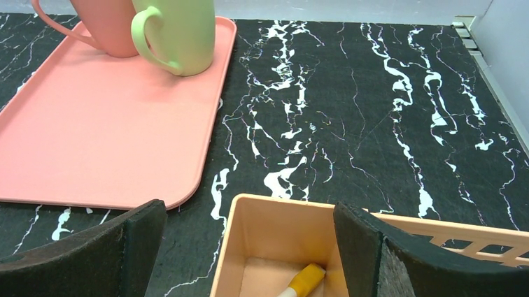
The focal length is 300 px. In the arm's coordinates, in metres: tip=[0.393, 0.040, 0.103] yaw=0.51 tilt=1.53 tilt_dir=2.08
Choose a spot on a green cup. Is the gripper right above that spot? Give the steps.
Green cup: pixel (173, 24)
Spot straight below the gripper: (254, 271)
Offset right in the picture ≈ -0.079 m
Offset up in the picture ≈ 0.219 m
Picture right, in the arm's axes = (cos(yaw), sin(yaw)) = (cos(0.51), sin(0.51)) = (0.873, 0.488)
Picture up, in the arm's axes = (-sin(yaw), cos(yaw)) = (-0.488, 0.873)
Move = offset right × picture right + offset up × picture up = -0.079 × (0.873, 0.488) + 0.219 × (-0.488, 0.873) = (-0.176, 0.153) m
Target = tip + move = (0.393, 0.040) + (-0.176, 0.153) = (0.217, 0.193) m
Length of the move = √((-0.176)² + 0.153²) = 0.233 m
Lined up (within 0.02 m)? 0.233 ≥ 0.02, so no
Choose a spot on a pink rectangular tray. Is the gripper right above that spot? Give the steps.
Pink rectangular tray: pixel (95, 142)
Spot straight below the gripper: (254, 271)
Offset right in the picture ≈ -0.158 m
Offset up in the picture ≈ 0.129 m
Picture right, in the arm's axes = (cos(yaw), sin(yaw)) = (cos(0.51), sin(0.51)) = (0.873, 0.488)
Picture up, in the arm's axes = (-sin(yaw), cos(yaw)) = (-0.488, 0.873)
Move = offset right × picture right + offset up × picture up = -0.158 × (0.873, 0.488) + 0.129 × (-0.488, 0.873) = (-0.201, 0.036) m
Target = tip + move = (0.393, 0.040) + (-0.201, 0.036) = (0.192, 0.076) m
Length of the move = √((-0.201)² + 0.036²) = 0.204 m
Lined up (within 0.02 m)? 0.204 ≥ 0.02, so no
